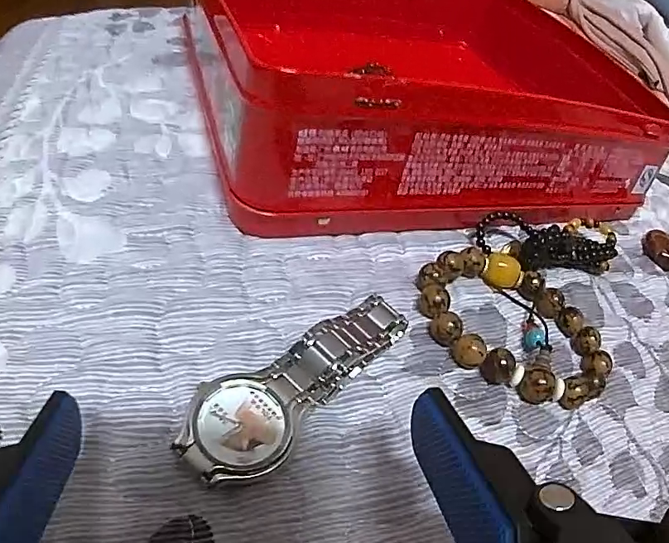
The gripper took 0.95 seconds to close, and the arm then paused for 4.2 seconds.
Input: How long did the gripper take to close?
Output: The gripper took 0.95 seconds to close.
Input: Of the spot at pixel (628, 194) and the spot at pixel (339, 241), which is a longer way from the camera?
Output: The spot at pixel (628, 194) is the farther one.
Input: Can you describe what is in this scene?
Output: A silver wristwatch lies on a pale grey and white patterned fabric, with beaded jewellery to its right. An open red box with light printed text on its side sits behind them. Two blue and black gripper fingers reach in from the bottom corners.
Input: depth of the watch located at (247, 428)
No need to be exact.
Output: 0.13 m.
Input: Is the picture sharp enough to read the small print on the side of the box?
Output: No, the image is too soft and grainy to make out the small print clearly.
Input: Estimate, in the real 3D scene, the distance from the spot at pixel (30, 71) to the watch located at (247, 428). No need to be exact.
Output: The distance is about 0.25 m.
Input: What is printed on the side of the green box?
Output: The box is red, not green, and its side has rows of small light-coloured text.
